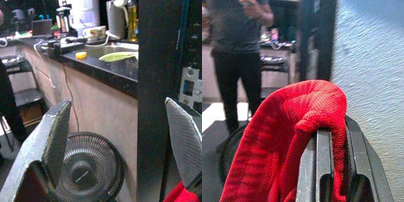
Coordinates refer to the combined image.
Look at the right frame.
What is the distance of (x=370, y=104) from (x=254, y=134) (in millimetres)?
192

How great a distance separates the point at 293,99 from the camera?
0.326 ft

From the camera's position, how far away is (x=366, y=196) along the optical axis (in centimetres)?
6.3

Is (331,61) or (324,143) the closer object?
(324,143)

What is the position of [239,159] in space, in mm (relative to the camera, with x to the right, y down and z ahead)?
(-41, 38, 113)

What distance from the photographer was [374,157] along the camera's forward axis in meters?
0.07

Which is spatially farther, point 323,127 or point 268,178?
point 268,178

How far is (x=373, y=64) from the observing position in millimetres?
227

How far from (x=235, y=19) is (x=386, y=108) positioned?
3.497 feet

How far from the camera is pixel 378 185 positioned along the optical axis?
61 mm

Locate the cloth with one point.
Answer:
(288, 125)

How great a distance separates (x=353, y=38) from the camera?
21.3cm

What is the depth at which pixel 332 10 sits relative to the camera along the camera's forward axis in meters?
0.20

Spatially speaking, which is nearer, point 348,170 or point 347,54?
point 348,170

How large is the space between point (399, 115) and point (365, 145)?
0.737 ft

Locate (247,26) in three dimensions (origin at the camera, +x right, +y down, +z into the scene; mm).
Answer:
(-341, -466, 1064)

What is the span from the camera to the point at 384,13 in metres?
0.20
